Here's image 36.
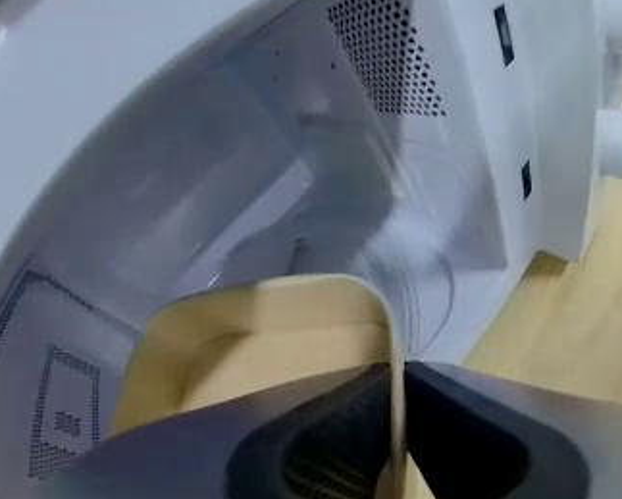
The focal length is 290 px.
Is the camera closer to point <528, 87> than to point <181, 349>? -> yes
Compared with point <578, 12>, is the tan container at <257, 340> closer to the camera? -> no
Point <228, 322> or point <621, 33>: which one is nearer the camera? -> point <621, 33>
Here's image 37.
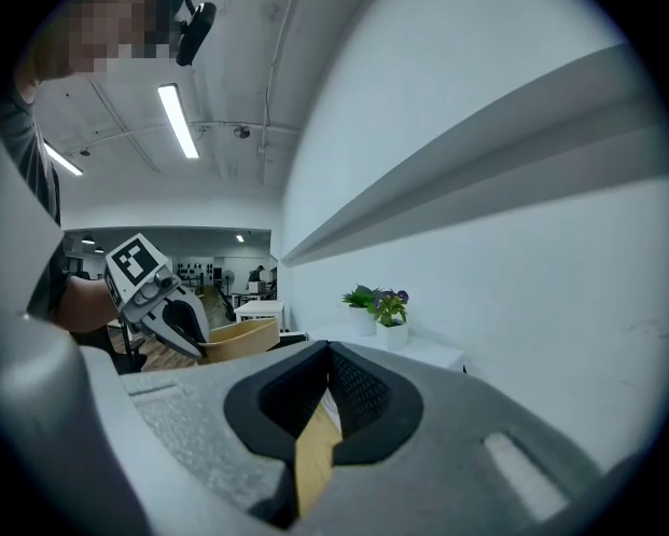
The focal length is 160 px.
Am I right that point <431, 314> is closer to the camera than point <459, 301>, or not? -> no
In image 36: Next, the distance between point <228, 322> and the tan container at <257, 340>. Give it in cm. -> 1.9 cm
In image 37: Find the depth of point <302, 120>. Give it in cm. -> 152.7 cm
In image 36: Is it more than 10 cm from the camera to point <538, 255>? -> yes
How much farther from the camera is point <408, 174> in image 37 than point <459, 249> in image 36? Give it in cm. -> 21.6 cm
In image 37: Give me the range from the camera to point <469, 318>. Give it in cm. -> 34.6 cm
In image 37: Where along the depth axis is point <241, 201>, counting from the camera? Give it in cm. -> 274.4 cm
